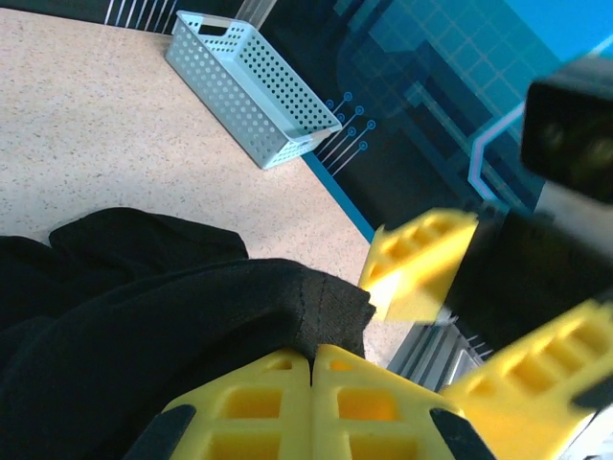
distance from camera to the spot at pixel [2, 271]?

Around 27.9 cm.

Compute the depth of the spot at pixel [405, 286] in camera coordinates.

Close to 15.5 cm.

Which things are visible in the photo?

A black cloth, a perforated plastic basket, yellow gripper fingers and a speckled tabletop are visible.

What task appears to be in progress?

Handling or folding a cloth.

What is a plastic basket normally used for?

Storing or carrying small items.

Order the spot at pixel [596, 251] and the spot at pixel [117, 416] by distance to the camera: which is closest?

The spot at pixel [117, 416] is in front.

what depth is the spot at pixel [170, 264] at

It's 39.7 cm away.

